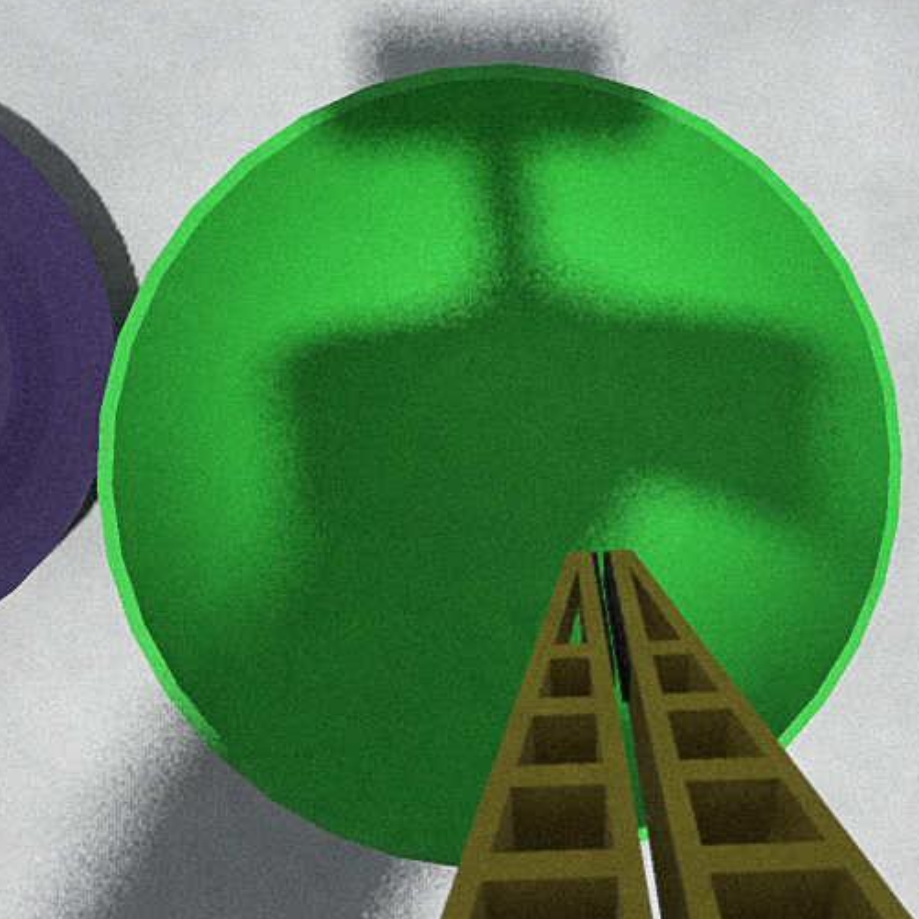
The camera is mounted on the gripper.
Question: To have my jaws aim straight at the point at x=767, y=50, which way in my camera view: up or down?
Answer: up

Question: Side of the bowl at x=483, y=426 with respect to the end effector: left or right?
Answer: left

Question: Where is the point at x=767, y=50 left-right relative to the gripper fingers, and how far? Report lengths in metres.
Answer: 0.069 m right

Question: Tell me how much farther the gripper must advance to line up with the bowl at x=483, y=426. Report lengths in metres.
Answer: approximately 0.100 m

